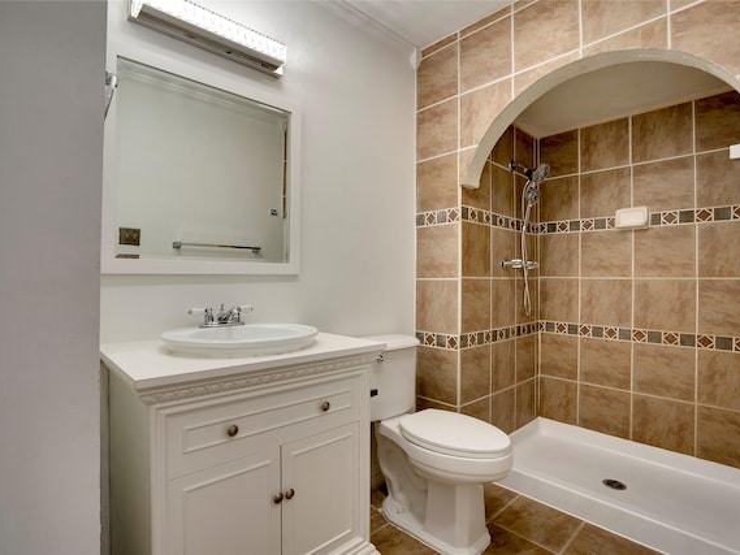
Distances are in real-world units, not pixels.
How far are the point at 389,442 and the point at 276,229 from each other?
1.20 m

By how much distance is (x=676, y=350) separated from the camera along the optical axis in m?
2.30

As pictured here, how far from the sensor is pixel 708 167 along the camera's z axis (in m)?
2.22

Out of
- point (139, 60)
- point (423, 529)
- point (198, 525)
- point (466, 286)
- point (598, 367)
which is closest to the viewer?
point (198, 525)

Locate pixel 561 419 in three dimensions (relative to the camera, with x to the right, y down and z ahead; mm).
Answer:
(1338, 992, 2754)

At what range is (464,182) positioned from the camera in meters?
2.09

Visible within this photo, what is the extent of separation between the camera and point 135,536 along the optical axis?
118 cm

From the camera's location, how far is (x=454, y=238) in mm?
2128

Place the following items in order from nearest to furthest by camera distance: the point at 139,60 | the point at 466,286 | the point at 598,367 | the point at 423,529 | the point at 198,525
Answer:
the point at 198,525 < the point at 139,60 < the point at 423,529 < the point at 466,286 < the point at 598,367

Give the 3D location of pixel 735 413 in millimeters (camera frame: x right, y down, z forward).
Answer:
(1952, 729, 2100)

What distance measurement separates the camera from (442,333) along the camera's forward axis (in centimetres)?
216

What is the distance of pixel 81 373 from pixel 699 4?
2.11m

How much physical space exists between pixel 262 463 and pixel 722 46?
2100 millimetres

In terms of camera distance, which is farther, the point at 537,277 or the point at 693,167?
the point at 537,277

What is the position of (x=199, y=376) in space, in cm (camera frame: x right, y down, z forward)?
(-45, 26, 103)

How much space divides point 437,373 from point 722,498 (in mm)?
1537

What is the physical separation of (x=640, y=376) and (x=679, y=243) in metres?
0.83

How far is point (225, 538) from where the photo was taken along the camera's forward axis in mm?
1121

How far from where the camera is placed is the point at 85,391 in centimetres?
33

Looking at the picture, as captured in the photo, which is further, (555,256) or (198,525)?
(555,256)

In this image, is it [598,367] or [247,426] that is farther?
[598,367]

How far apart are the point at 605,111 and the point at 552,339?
1.55 m

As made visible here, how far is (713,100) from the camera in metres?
2.23
